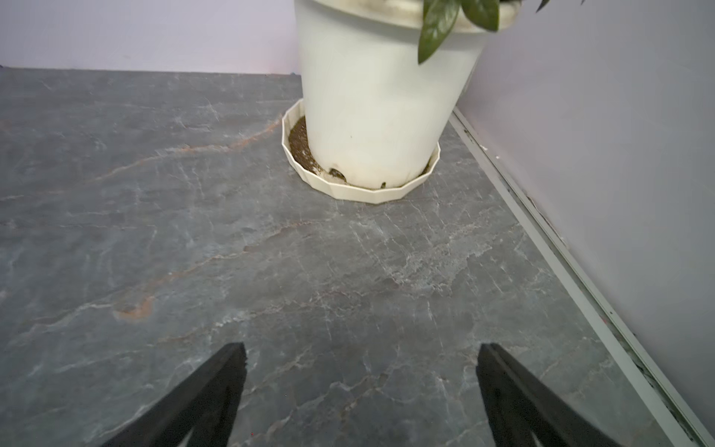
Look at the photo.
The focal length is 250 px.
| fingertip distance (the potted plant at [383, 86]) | 14 centimeters |
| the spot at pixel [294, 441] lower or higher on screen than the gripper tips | lower |
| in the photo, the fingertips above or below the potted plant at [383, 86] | below |
